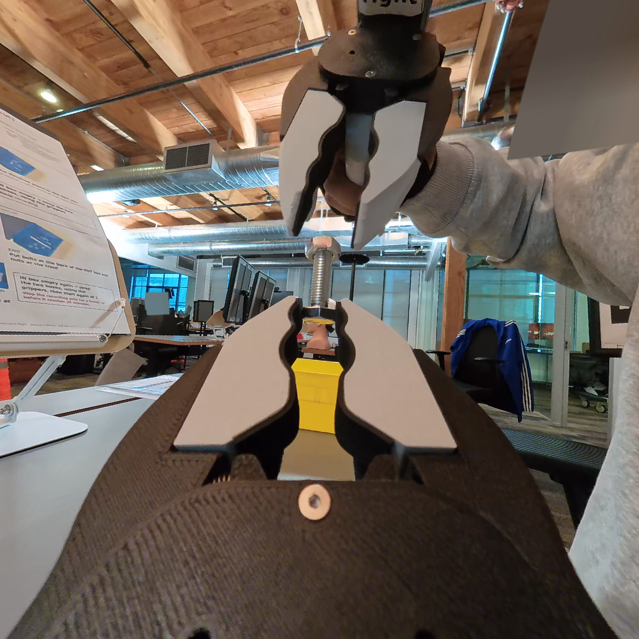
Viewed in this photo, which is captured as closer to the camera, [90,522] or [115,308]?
[90,522]

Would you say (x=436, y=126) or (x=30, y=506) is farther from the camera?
(x=30, y=506)

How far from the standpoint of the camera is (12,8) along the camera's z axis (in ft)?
7.16

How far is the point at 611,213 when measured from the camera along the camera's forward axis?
0.796ft

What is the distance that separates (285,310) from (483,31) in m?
3.15

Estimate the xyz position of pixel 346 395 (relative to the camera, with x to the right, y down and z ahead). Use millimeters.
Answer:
(8, 22, 76)

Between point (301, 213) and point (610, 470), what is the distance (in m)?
0.27

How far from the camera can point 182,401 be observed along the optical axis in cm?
7.4

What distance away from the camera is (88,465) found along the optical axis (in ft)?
1.03

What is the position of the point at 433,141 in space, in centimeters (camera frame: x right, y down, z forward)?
(6.0, -9.4, 14.2)

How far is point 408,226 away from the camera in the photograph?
4476 millimetres

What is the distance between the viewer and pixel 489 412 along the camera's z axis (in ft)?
11.39

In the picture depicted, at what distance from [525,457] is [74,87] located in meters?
4.28

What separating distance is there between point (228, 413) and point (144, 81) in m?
4.31

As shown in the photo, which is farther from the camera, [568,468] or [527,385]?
[527,385]

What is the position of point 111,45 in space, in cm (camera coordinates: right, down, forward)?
(-198.2, -261.3, 255.3)

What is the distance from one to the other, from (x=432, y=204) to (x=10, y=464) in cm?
53.7

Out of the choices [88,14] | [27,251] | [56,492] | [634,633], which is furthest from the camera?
[88,14]

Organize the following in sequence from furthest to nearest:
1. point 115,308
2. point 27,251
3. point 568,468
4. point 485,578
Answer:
point 115,308, point 27,251, point 568,468, point 485,578

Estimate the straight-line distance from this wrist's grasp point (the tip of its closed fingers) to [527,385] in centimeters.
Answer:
250.0

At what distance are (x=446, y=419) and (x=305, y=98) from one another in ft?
0.61

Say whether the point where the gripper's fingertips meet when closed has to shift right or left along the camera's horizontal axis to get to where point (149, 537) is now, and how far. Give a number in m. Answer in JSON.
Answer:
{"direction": "left", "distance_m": 0.028}

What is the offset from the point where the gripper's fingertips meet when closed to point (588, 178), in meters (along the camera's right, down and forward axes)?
(0.255, -0.123, 0.109)

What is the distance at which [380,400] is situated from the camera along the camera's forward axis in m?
0.07

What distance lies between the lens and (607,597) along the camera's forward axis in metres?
0.15

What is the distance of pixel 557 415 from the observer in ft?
10.19

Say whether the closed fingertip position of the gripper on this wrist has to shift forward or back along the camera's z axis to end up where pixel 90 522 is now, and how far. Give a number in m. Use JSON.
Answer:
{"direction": "back", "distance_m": 0.093}
